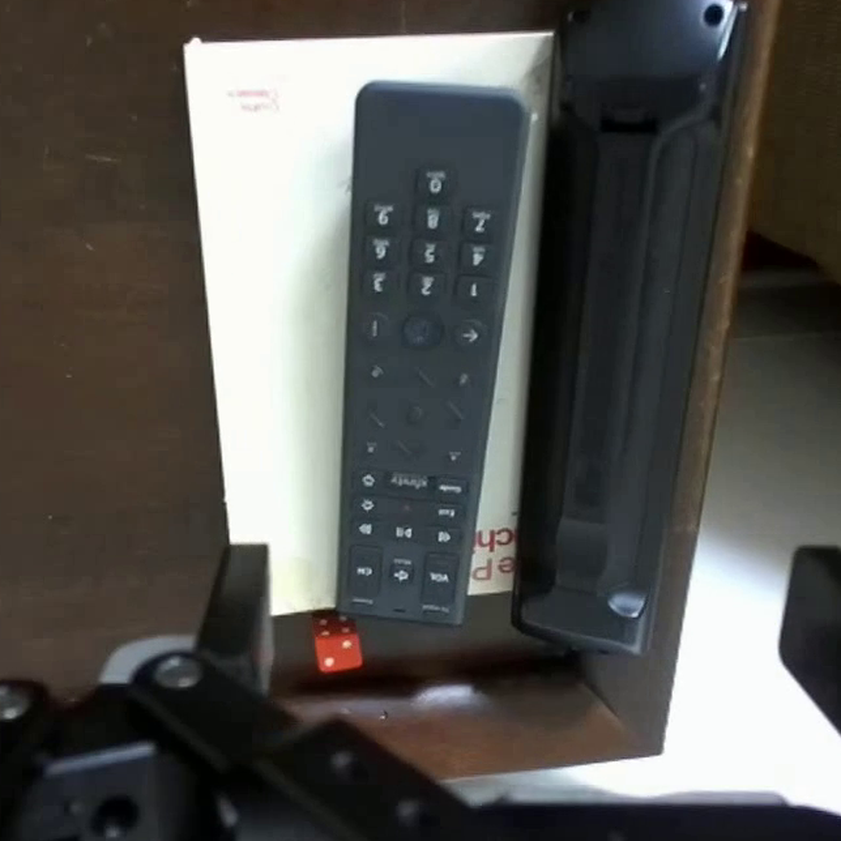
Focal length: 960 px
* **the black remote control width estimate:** 1.8 inches.
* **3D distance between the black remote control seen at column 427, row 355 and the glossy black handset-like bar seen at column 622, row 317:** 2.2 inches.
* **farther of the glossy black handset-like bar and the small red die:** The small red die.
